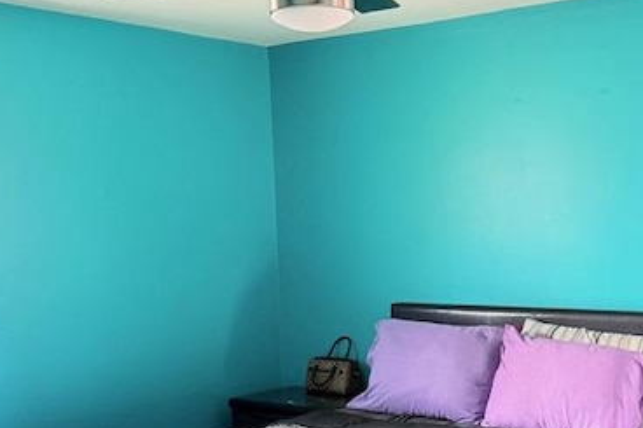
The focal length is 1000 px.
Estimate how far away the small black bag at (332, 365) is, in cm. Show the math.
Opposite edges: (341, 335), (341, 399)
True size ~ 29.5 cm
Size in the image = 399 - 335 = 64 px
Depth = focal length * true size / size in the image = 1000 * 29.5 / 64 = 460.9 cm
